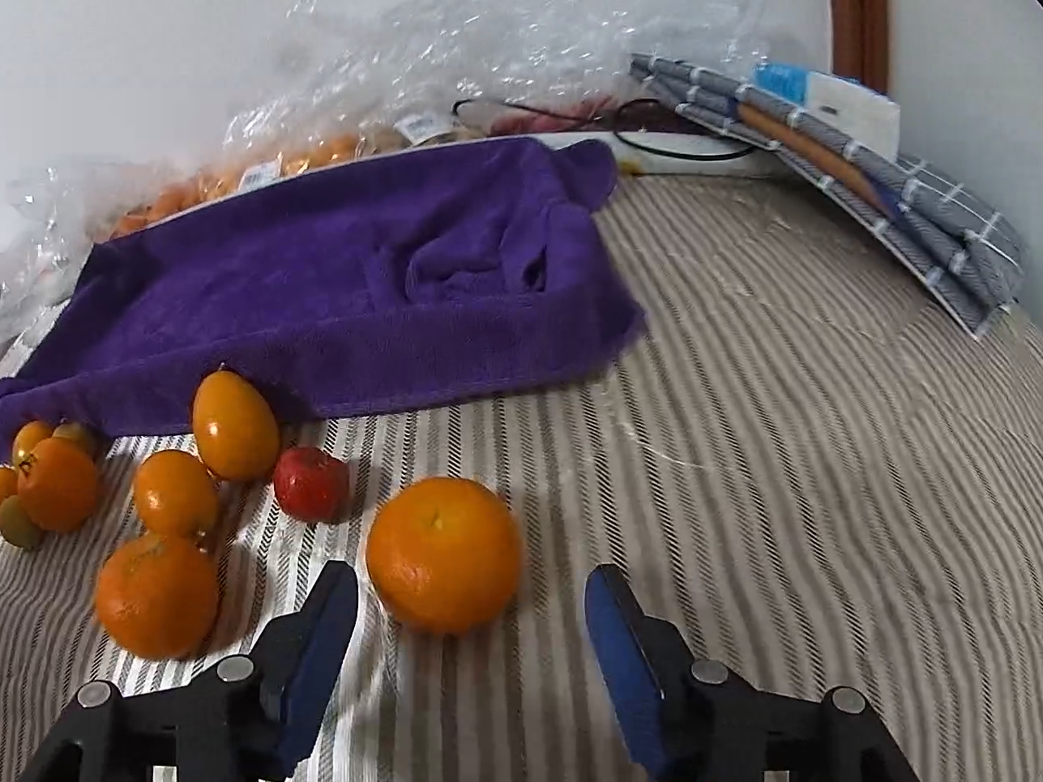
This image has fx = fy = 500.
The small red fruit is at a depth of 14 cm.
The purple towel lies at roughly 24 cm from the camera.
